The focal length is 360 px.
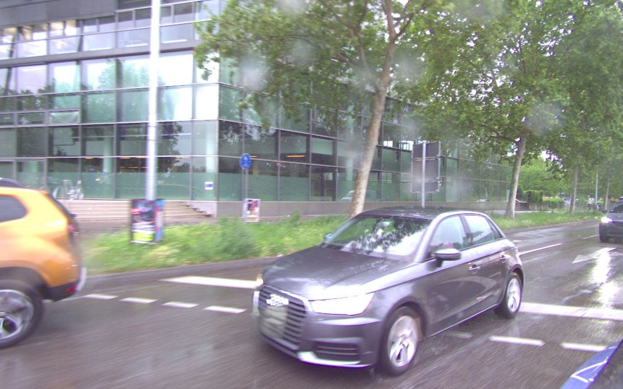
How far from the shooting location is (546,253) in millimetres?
10461

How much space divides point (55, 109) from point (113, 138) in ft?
16.3

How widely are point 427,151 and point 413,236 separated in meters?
12.6

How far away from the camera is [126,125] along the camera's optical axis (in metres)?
33.2

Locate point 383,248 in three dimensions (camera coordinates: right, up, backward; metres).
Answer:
(1.05, -0.77, -5.34)

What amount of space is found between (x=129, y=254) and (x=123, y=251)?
1.00ft

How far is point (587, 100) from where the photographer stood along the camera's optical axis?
2393 centimetres

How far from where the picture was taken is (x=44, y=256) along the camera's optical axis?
3631 mm

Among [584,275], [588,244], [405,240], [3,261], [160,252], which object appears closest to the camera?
[3,261]

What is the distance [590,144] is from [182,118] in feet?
110

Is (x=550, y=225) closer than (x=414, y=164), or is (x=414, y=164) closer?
(x=414, y=164)

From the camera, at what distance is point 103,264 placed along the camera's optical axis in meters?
6.39

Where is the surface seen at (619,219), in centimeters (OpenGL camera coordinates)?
(1132, -90, -1369)

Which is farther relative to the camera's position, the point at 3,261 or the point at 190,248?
the point at 190,248

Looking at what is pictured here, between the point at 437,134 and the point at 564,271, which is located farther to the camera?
the point at 437,134

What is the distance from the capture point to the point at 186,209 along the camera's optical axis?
19.3 meters

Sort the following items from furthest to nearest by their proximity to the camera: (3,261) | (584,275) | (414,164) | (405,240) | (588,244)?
(414,164)
(588,244)
(584,275)
(405,240)
(3,261)

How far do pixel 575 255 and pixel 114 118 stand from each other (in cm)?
2272

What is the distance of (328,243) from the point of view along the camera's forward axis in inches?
182

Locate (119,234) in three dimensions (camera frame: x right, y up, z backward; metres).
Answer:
(-5.07, -1.02, -9.21)

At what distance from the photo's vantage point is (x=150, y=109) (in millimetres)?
7475

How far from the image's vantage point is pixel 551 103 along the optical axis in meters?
18.1

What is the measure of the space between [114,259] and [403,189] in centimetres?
2719
